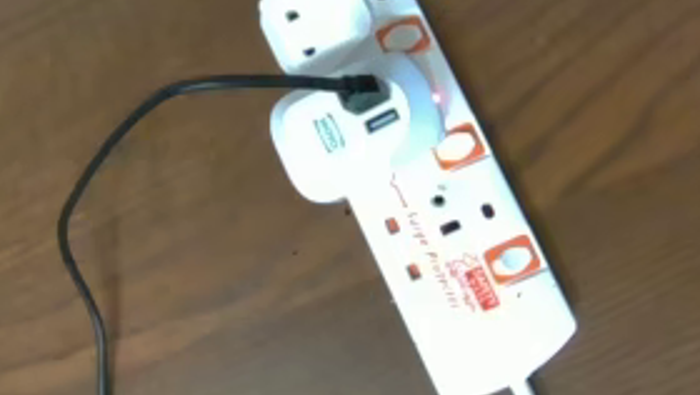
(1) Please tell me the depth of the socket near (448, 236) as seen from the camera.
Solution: Approx. 36.6 cm
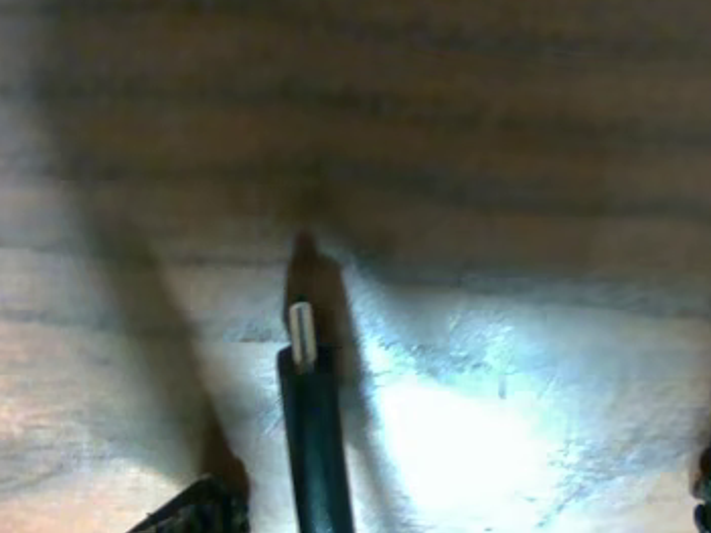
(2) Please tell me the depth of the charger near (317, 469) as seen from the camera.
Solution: Approx. 7.7 cm
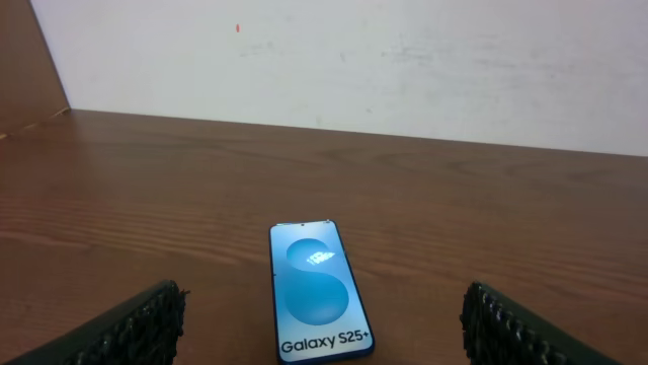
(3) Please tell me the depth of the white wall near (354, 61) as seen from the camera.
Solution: Approx. 55.6 cm
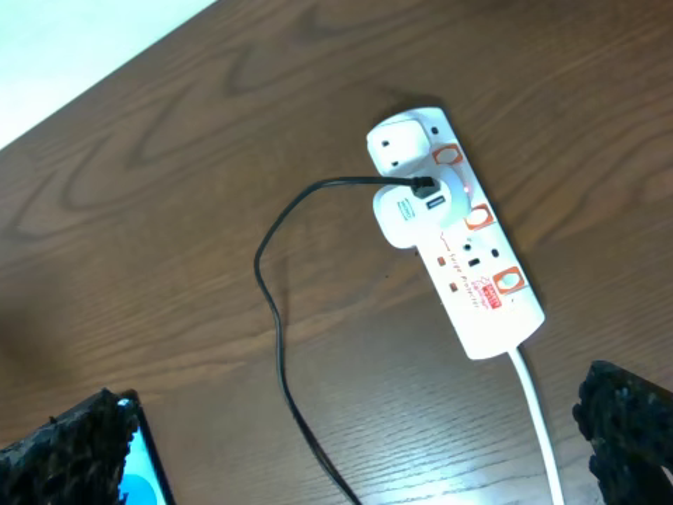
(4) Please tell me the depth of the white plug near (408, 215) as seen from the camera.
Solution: Approx. 33.6 cm
